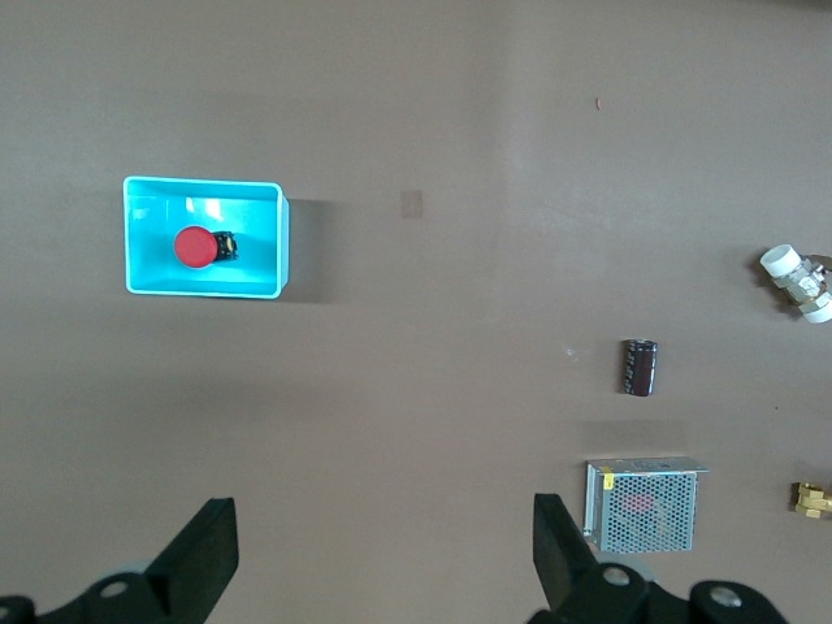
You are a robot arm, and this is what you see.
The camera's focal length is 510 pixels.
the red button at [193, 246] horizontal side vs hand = left
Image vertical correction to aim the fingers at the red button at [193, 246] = up
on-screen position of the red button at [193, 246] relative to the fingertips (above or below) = above
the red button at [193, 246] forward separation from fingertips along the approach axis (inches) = 12
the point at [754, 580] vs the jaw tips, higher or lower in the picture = lower
